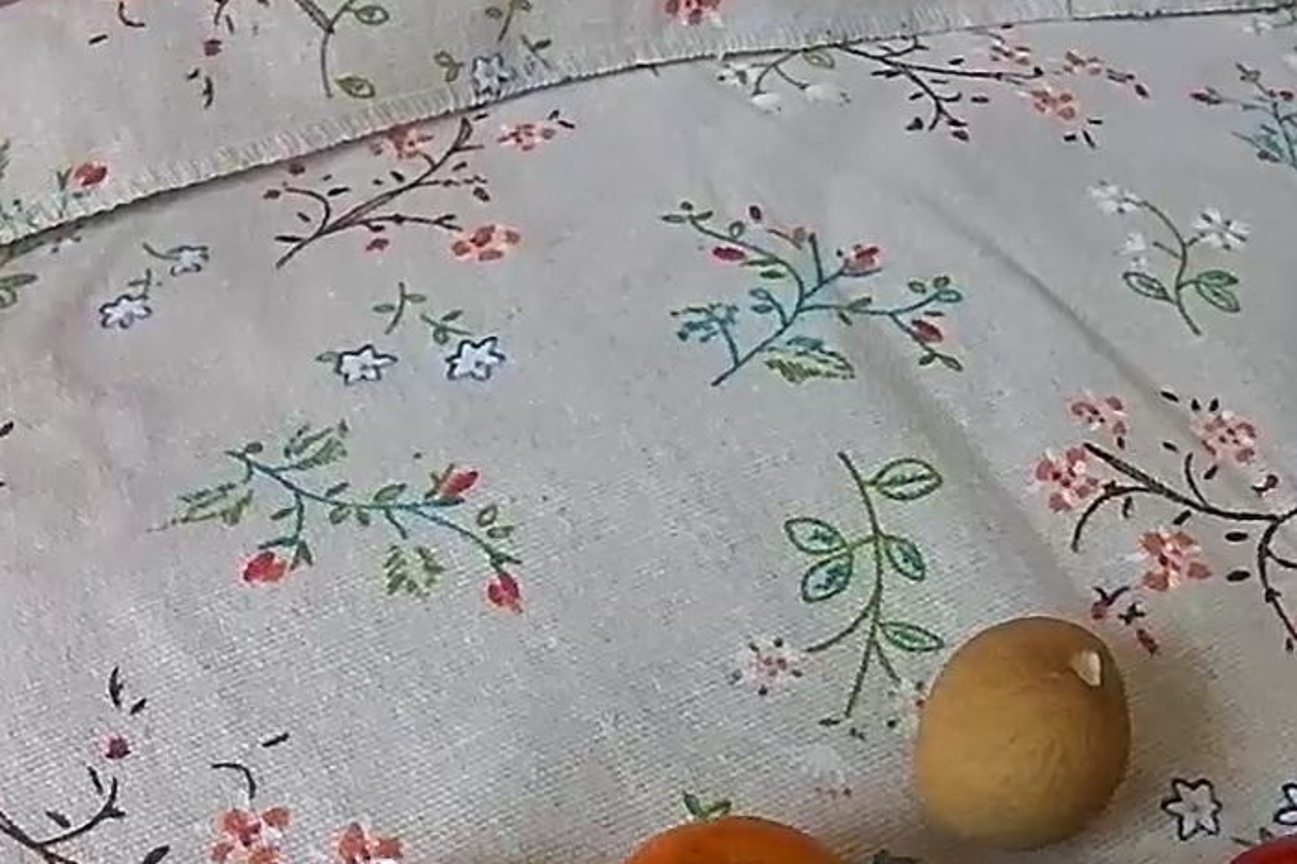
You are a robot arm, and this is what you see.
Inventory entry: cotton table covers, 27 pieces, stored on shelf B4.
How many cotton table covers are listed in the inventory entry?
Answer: The entry lists 27 pieces.
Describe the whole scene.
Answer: A pale cloth printed with small flowers, leaves and branches fills most of the view, with a stitched fabric edge running across the top. A round, brownish-yellow object sits near the lower right. Parts of an orange object and a red object show at the bottom edge.
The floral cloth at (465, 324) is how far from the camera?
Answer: About 8.9 inches.
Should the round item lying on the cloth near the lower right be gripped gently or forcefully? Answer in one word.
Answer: Gently
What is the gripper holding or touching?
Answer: No gripper is visible in the photo, and nothing is seen being held.
